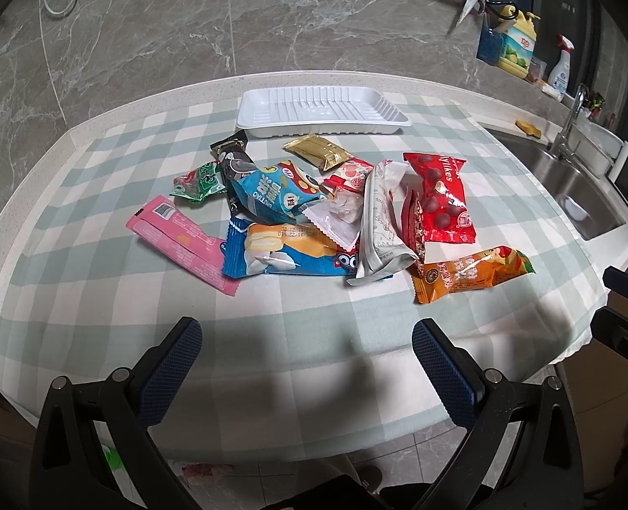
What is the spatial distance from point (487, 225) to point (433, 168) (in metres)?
0.141

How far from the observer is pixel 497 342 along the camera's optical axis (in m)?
0.197

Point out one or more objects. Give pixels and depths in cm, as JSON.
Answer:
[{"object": "empty white tray", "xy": [321, 113], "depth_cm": 47.7}, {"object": "red chocolate bag", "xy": [443, 198], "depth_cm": 23.3}, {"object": "blue cake packet", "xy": [285, 252], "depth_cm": 22.4}, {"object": "orange packet", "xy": [468, 274], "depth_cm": 20.9}, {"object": "gold packet", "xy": [318, 152], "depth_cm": 34.2}, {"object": "pink packet", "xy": [182, 239], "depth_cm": 22.9}]

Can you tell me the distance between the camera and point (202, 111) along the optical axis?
47.9 cm

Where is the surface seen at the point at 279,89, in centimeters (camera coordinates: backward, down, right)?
(-49.5, -37.9, -7.8)

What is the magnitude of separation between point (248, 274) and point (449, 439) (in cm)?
89.7

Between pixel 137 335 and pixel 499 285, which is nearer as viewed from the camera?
pixel 137 335

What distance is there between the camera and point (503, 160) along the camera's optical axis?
0.428m

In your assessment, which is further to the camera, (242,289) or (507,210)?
(507,210)

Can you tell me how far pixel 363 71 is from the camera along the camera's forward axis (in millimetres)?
528

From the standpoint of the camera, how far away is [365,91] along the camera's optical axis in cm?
52.4

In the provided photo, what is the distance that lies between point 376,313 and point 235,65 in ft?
1.959

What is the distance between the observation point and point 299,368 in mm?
187

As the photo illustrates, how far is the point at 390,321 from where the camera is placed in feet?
0.701

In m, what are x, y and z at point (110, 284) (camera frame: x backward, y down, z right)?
(-0.216, 0.034, -0.225)

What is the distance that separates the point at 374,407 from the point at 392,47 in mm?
737

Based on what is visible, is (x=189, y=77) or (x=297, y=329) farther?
(x=189, y=77)

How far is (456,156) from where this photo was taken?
407 mm
